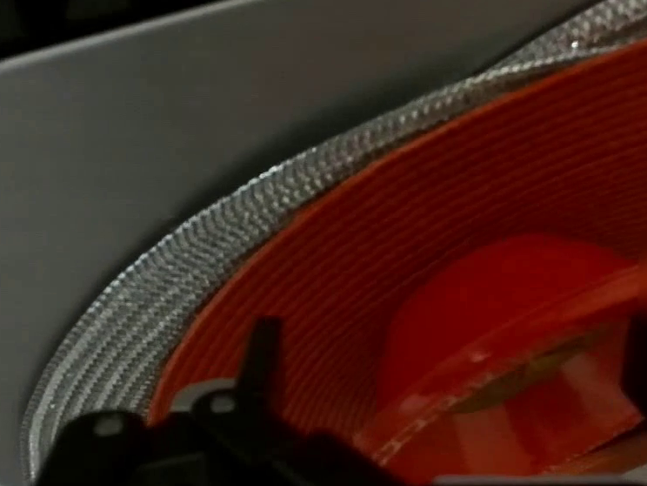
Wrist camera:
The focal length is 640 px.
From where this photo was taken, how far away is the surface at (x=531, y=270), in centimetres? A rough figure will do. 19
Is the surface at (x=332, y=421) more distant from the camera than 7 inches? Yes
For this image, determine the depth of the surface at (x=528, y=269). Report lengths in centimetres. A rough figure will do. 19
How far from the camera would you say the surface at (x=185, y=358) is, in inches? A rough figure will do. 8
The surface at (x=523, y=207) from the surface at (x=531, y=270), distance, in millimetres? 21
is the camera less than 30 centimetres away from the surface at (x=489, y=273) Yes
